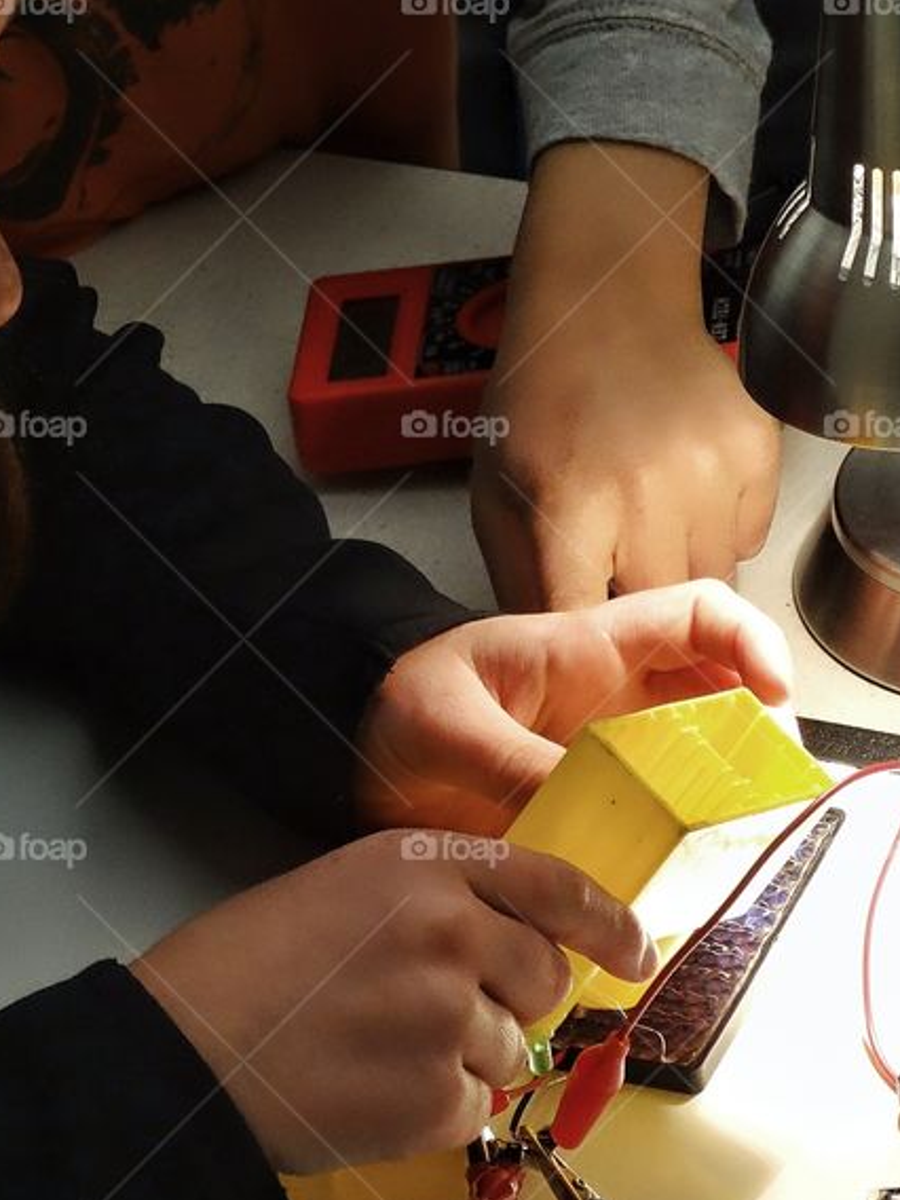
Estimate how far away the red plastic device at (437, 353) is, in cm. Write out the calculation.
Edges: (286, 385), (735, 335)
Real size ≈ 25.8 cm
Size in pixels = √((735 - 286)² + (385 - 335)²) = 452 px
Focal length ≈ 2140 px
Depth = focal length · real size / size in pixels = 2140 · 25.8 / 452 = 122.2 cm
